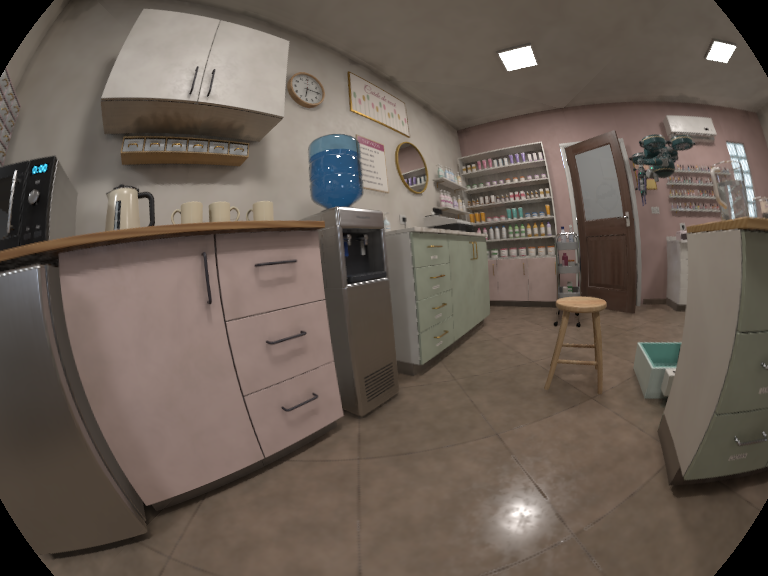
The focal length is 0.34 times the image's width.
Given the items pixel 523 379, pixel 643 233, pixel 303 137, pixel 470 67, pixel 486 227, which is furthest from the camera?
pixel 486 227

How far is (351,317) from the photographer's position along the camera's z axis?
110.4 centimetres

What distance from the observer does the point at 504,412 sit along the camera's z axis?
1042 mm

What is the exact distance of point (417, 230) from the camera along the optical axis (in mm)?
1445

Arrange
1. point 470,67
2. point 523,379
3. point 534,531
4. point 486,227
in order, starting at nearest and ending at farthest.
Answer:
point 534,531, point 523,379, point 470,67, point 486,227

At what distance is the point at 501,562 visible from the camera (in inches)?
13.68

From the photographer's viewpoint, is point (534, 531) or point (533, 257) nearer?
point (534, 531)

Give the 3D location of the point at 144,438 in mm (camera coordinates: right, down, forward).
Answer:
(-683, 429, 440)

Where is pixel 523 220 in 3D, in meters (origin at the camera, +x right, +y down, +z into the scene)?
(1.773, -0.858, 2.961)

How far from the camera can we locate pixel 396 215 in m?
2.221

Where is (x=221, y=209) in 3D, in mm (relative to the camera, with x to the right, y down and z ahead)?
(-543, -262, 740)

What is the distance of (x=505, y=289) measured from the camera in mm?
3092

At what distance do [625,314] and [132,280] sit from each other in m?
3.571

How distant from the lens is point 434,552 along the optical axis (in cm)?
42.9

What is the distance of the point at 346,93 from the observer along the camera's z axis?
5.684ft

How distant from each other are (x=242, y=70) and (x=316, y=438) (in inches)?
68.97

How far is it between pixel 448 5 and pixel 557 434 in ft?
8.808

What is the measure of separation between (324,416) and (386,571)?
2.165ft

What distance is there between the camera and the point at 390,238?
154.1cm

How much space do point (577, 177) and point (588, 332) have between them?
189.9cm

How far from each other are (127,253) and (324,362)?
2.569ft

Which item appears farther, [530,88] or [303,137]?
[530,88]

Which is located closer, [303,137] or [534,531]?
[534,531]
